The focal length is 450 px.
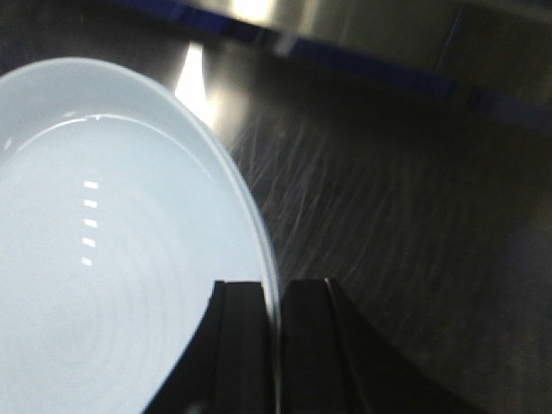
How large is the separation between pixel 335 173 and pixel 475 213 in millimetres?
93

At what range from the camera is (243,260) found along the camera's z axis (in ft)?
0.436

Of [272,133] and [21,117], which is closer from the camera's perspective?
[21,117]

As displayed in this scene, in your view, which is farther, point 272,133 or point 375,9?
point 272,133

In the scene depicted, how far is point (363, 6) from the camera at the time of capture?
25.6 centimetres

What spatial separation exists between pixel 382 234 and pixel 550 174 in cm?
11.7

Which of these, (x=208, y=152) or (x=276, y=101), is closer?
(x=208, y=152)

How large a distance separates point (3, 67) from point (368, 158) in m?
0.335

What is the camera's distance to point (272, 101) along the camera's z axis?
13.54 inches

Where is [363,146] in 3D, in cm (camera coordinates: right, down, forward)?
(6.2, -4.4, 32.0)

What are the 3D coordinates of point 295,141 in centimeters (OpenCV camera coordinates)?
(1.4, -4.8, 32.8)

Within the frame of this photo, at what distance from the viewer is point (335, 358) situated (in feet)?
0.278

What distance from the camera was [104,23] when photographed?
15.69 inches

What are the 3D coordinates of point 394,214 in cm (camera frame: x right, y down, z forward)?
(7.8, 0.5, 29.8)

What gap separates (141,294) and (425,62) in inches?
8.39

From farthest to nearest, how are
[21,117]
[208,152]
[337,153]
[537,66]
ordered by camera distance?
[337,153], [537,66], [21,117], [208,152]

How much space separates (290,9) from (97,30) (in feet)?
0.704

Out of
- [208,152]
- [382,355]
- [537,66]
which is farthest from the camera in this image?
[537,66]

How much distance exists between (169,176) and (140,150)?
0.015 m

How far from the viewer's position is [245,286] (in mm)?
109

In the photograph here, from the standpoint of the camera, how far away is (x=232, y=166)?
0.421ft

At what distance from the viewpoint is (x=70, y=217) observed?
168mm

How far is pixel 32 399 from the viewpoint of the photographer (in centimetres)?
15.6
